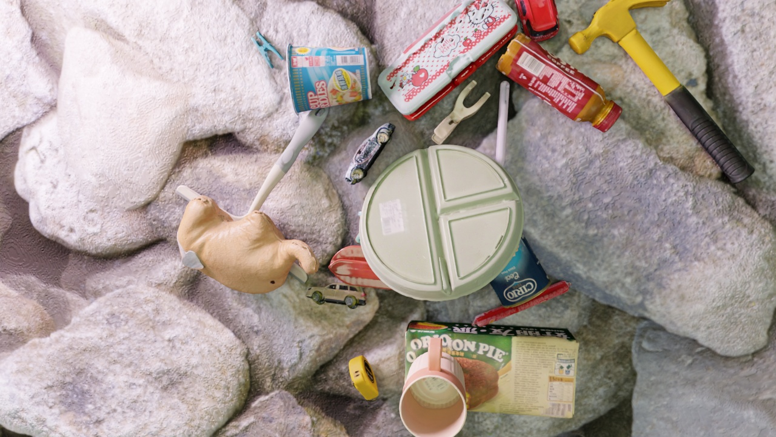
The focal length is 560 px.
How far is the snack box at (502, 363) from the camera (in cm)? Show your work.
Edges: (405, 361), (576, 373)
True span ≈ 24.7 cm
Span in pixels = √((576 − 405)² + (373 − 361)²) = 171 px
Distance from the camera = focal length × true span ÷ span in pixels = 560 × 24.7 ÷ 171 = 80.9 cm
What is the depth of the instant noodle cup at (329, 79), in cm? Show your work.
Edges: (288, 79), (369, 79)
True span ≈ 11.4 cm
Span in pixels = 369 − 288 = 81 px
Distance from the camera = focal length × true span ÷ span in pixels = 560 × 11.4 ÷ 81 = 78.8 cm
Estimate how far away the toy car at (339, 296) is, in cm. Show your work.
Edges: (306, 291), (366, 299)
True span ≈ 9.0 cm
Span in pixels = √((366 − 306)² + (299 − 291)²) = 61 px
Distance from the camera = focal length × true span ÷ span in pixels = 560 × 9.0 ÷ 61 = 82.6 cm
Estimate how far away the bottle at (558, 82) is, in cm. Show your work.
Edges: (507, 49), (615, 122)
True span ≈ 17.7 cm
Span in pixels = √((615 − 507)² + (122 − 49)²) = 130 px
Distance from the camera = focal length × true span ÷ span in pixels = 560 × 17.7 ÷ 130 = 76.2 cm
